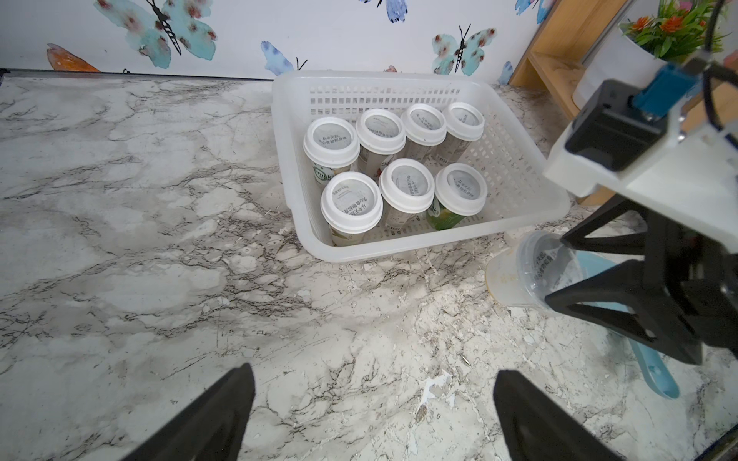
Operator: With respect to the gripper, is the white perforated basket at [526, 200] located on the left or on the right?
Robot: right
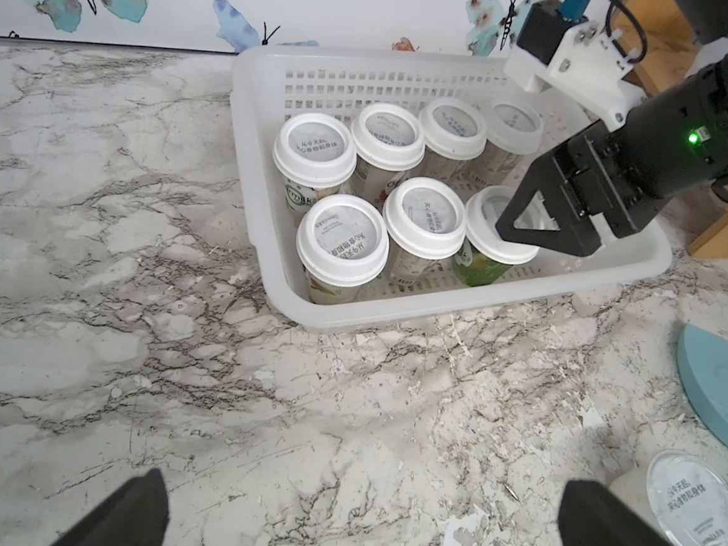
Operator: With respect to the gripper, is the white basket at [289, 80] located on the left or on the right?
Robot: left
